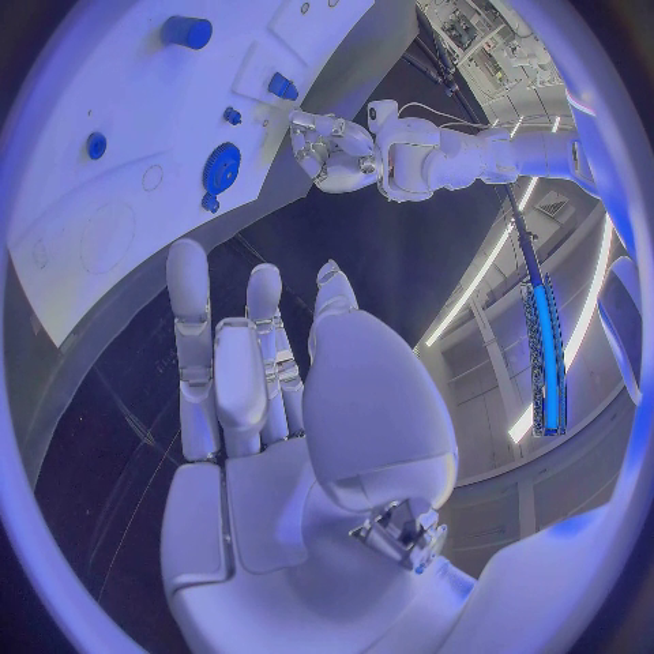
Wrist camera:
Need depth of the point at (x=324, y=232) from the camera. (in centimetres)
Answer: I'd estimate 94.9 centimetres.
140 centimetres — is the point at (x=458, y=356) closer than that to the camera? (Y/N)
Answer: N
Kindly provide the distance between the point at (x=468, y=256) and the blue gear at (x=221, y=168). (in centimetres)
Answer: Approximately 143.5 centimetres.
Depth to the blue gear at (x=221, y=168), please. (in centimetres)
Answer: About 17.5 centimetres.
In this image, is the point at (x=237, y=203) over 15 centimetres away from the camera? (Y/N)
Answer: Y
Say the depth of the point at (x=394, y=210). (in centimetres)
Answer: It's 90.6 centimetres away.
How far away from the viewer does the point at (x=221, y=151) sit? (in centimetres)
Answer: Its depth is about 16.3 centimetres.
From this vantage point, how far off is the point at (x=166, y=388)? (in centimetres)
Answer: About 53.1 centimetres.
